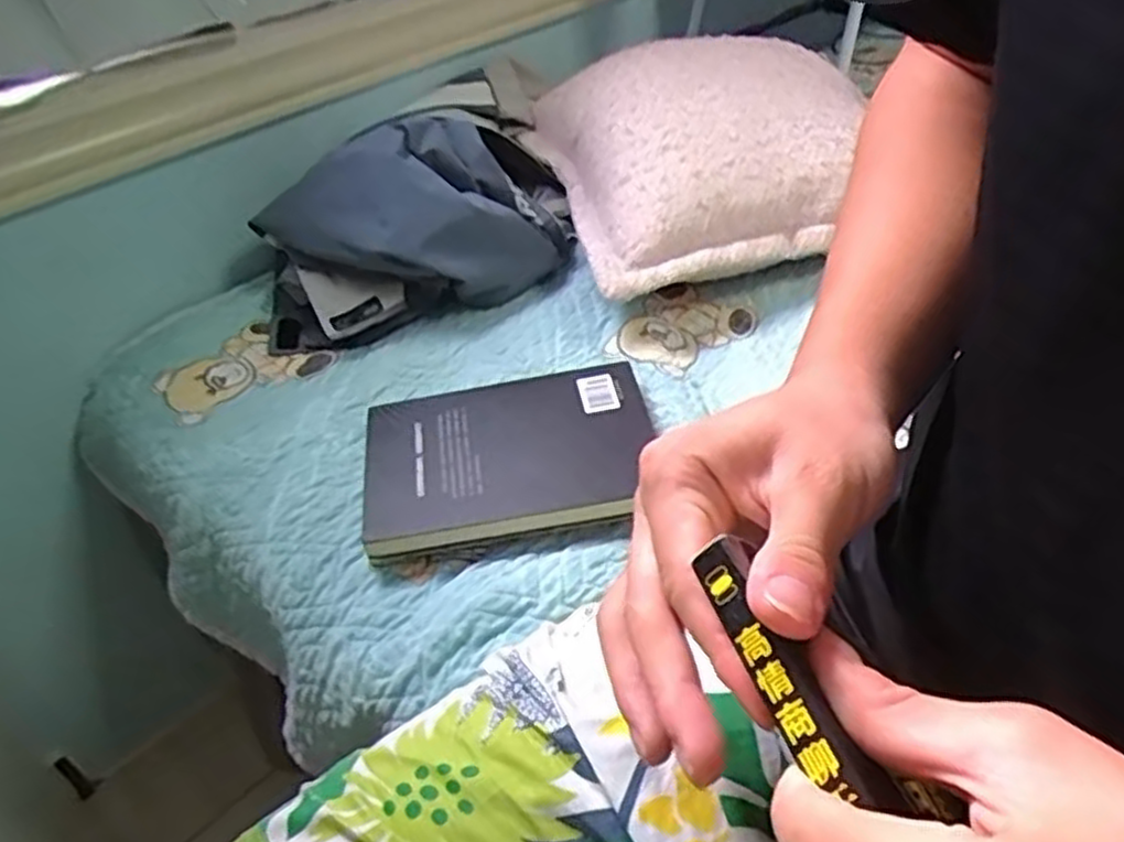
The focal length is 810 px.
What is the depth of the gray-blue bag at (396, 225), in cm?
76.5
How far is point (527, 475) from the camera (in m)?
0.576
